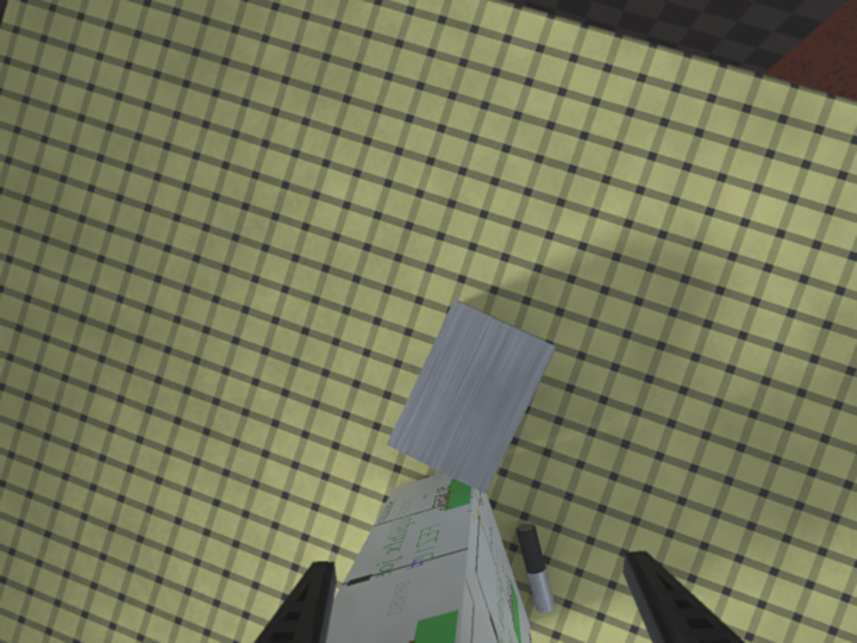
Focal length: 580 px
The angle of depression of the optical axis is 84 degrees.
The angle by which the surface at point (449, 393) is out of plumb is 90 degrees.
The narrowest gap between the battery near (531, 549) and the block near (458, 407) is 4.0 centimetres.
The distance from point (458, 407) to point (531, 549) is 10.4 centimetres.
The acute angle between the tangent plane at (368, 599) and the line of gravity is 0 degrees.
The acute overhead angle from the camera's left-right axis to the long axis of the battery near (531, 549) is 76 degrees.
